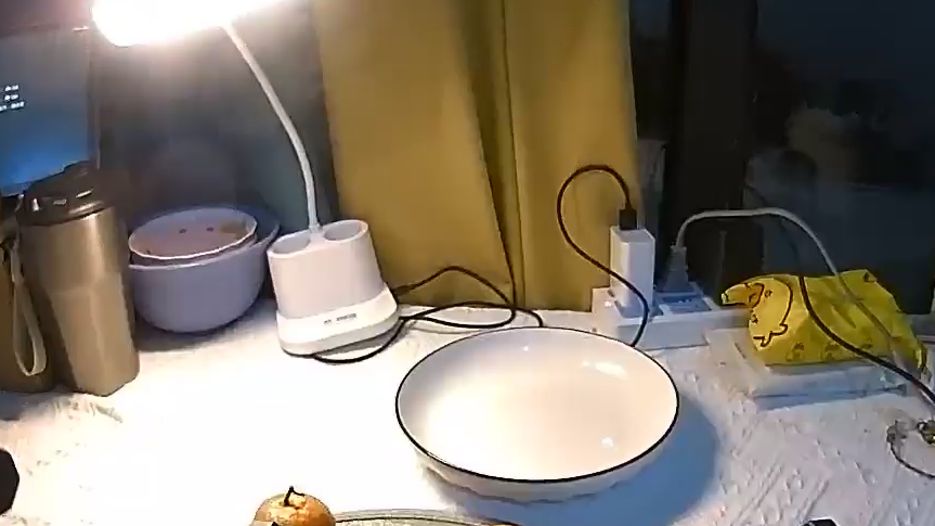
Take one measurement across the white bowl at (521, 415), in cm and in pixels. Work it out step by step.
Real size ≈ 17.4 cm
Edges: (398, 418), (677, 410)
Size in pixels = √((677 − 398)² + (418 − 410)²) = 279 px
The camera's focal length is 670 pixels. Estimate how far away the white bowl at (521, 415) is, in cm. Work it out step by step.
Distance from the camera = focal length × real size / size in pixels = 670 × 17.4 / 279 = 41.8 cm
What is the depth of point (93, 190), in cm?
39.1
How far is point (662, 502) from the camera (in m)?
0.37
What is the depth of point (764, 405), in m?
0.46
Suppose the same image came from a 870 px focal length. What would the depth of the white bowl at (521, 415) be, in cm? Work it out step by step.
Distance from the camera = focal length × real size / size in pixels = 870 × 17.4 / 279 = 54.3 cm
